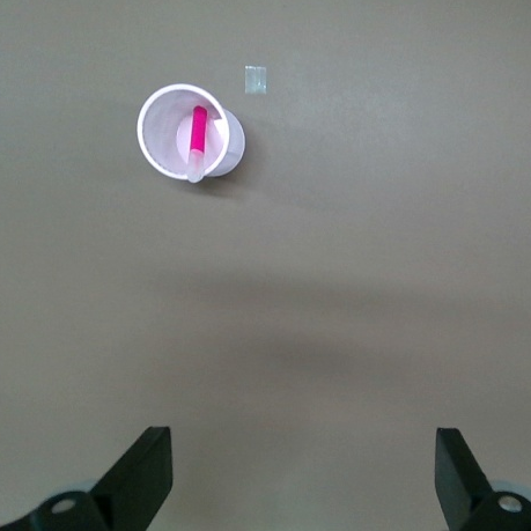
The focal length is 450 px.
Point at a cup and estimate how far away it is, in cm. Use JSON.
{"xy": [163, 142], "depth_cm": 50.2}
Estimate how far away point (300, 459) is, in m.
0.616
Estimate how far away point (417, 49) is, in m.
0.514
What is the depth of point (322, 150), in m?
0.537
